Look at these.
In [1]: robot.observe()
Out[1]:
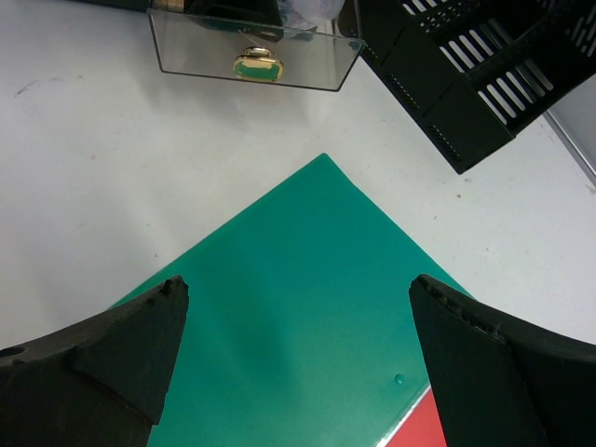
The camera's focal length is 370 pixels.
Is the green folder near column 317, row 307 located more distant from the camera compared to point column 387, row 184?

nope

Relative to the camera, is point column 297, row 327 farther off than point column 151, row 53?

nope

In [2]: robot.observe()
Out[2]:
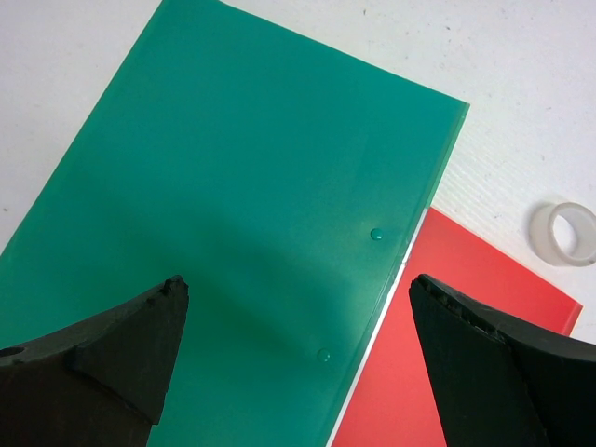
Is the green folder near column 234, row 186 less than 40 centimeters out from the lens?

yep

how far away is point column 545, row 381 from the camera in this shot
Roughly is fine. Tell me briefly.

Close to 7 centimeters.

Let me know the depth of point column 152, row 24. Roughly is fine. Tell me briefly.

That's 27 centimeters.

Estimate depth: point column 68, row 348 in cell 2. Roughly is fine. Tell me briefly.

Its depth is about 8 centimeters.

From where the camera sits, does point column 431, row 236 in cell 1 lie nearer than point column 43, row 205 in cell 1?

nope

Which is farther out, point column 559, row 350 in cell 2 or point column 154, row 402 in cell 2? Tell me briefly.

Point column 154, row 402 in cell 2 is farther.

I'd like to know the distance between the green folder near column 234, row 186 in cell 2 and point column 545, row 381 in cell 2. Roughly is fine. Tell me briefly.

roughly 21 centimeters

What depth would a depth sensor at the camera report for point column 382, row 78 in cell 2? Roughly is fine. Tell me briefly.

Approximately 26 centimeters.

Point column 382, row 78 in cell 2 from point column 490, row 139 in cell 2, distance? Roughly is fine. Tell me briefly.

About 11 centimeters, straight-line.

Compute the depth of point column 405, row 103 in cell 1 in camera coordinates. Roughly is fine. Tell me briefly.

45 centimeters, roughly.

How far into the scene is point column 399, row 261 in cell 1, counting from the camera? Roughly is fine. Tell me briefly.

That's 37 centimeters.

